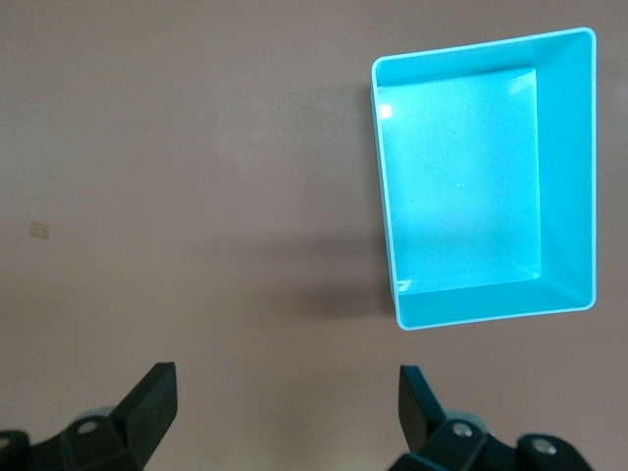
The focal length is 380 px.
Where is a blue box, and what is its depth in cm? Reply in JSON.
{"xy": [485, 127], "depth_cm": 51.5}
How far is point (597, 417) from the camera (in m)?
0.586
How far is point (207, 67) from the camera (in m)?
0.514
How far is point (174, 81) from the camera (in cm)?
51.8
